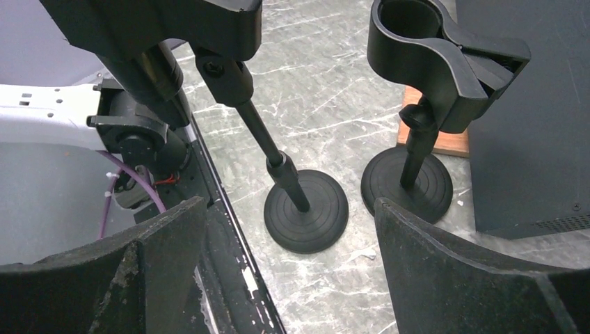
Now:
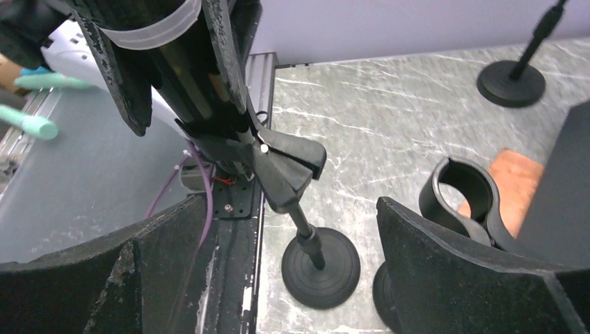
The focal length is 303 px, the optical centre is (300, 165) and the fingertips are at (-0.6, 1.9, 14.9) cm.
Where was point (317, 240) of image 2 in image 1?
[291, 166]
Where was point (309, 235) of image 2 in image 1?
[280, 161]
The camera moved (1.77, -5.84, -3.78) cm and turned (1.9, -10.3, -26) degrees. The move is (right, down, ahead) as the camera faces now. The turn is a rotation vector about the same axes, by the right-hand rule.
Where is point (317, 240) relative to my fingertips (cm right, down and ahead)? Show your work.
Match in image 1: (291, 166)
Lens distortion: small
Corrected for the turn = (291, 166) rotated by (-1.9, 10.3, 26) degrees = (342, 184)
Disparity in y = 184 - 240 = -56 px
Pixels from centre = 184 - 165 = 19 px
Depth = (focal length * move down - pixels from centre * move ahead) / disparity = (303 * (-5.84) - 19 * (-3.78)) / (-56) = (-1769.52 - (-71.82)) / (-56) = -1697.7 / (-56) = 30.3 cm
Right of the camera = (x - centre x) * depth / focal length = (317 - 300) * 30.3 / 303 = 1.7 cm
Down from the camera = (y - centre y) * depth / focal length = (240 - 165) * 30.3 / 303 = 7.5 cm
Offset = (right, down, depth) - fingertips = (1.7, 7.5, 30.3) - (-0.6, 1.9, 14.9) = (2.3, 5.6, 15.4) cm
Is that point where the fingertips would close? no
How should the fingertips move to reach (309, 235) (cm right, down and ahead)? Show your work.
Match in image 1: (280, 161)
Lens distortion: small
Corrected for the turn = (280, 161) rotated by (-1.9, 10.3, 26) degrees = (334, 175)
Disparity in y = 175 - 235 = -60 px
Pixels from centre = 175 - 165 = 10 px
Depth = (focal length * move down - pixels from centre * move ahead) / disparity = (303 * (-5.84) - 10 * (-3.78)) / (-60) = (-1769.52 - (-37.8)) / (-60) = -1731.72 / (-60) = 28.9 cm
Right of the camera = (x - centre x) * depth / focal length = (309 - 300) * 28.9 / 303 = 0.9 cm
Down from the camera = (y - centre y) * depth / focal length = (235 - 165) * 28.9 / 303 = 6.7 cm
Offset = (right, down, depth) - fingertips = (0.9, 6.7, 28.9) - (-0.6, 1.9, 14.9) = (1.5, 4.8, 14.0) cm
Is that point where the fingertips would close? no
